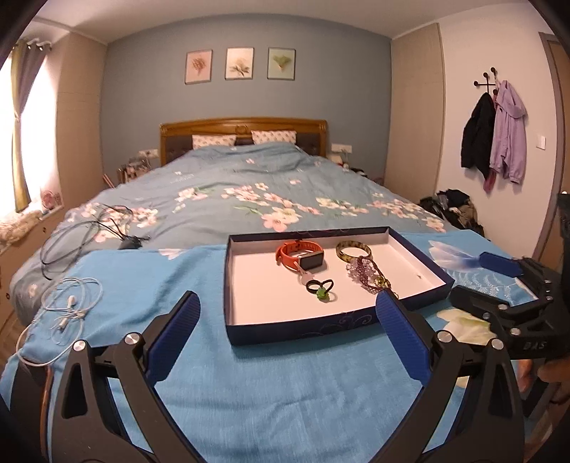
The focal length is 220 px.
How far off is pixel (x=358, y=331) from pixel (x=198, y=213), in centimeters?
Answer:
Approx. 52.8 cm
Now determine: pixel (x=214, y=250) or pixel (x=358, y=331), which is farther from the camera?
Answer:
Pixel (x=214, y=250)
Tell me which of pixel (x=377, y=248) and pixel (x=170, y=119) sits nearer to the lens.
Answer:
Pixel (x=377, y=248)
In the actual world, pixel (x=309, y=121) is how far from pixel (x=373, y=59), in centimeters?
Answer:
Approx. 124.5 cm
In this picture, how far from the camera is pixel (x=309, y=121), in centimeters?
Answer:
Approx. 211.9 cm
Depth check: which is nearer the camera, pixel (x=373, y=59) or pixel (x=198, y=213)?
Answer:
Pixel (x=198, y=213)
Please give distance of pixel (x=170, y=119) from pixel (x=214, y=250). (Unit: centimeters)
Answer:
Approx. 230.6 cm
